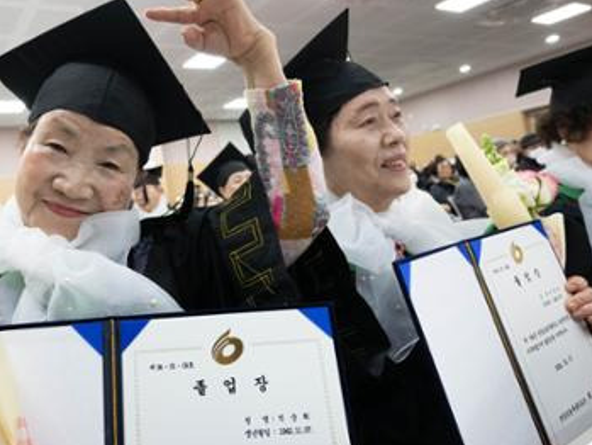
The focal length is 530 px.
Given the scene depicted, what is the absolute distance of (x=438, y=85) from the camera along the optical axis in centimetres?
1451

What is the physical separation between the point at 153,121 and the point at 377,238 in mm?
638

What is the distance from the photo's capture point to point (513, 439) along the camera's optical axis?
40.0 inches

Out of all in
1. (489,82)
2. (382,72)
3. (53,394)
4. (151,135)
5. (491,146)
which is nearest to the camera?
(53,394)

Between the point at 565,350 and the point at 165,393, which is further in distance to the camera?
the point at 565,350

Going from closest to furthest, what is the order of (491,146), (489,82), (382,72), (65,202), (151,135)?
(65,202)
(151,135)
(491,146)
(382,72)
(489,82)

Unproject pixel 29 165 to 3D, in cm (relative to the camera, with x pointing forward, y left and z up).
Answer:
(111, 59, 13)

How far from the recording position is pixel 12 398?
2.20ft

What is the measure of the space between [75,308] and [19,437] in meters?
0.34

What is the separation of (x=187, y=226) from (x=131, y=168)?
20 cm

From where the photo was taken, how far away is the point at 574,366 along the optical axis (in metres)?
1.24

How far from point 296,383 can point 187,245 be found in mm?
545

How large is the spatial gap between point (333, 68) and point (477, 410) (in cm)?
99

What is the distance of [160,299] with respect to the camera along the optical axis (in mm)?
1016

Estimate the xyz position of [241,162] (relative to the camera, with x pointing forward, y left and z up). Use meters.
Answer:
(4.41, 0.47, 0.49)

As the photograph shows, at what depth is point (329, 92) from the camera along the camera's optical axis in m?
1.53

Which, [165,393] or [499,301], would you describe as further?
[499,301]

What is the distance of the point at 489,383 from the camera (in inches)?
40.5

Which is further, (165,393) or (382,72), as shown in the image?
(382,72)

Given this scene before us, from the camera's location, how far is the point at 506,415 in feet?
3.37

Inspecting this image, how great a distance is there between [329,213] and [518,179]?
22.8 inches

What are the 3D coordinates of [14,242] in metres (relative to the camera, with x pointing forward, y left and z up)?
(1.00, 0.57, -0.04)

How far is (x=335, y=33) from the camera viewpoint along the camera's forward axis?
156cm
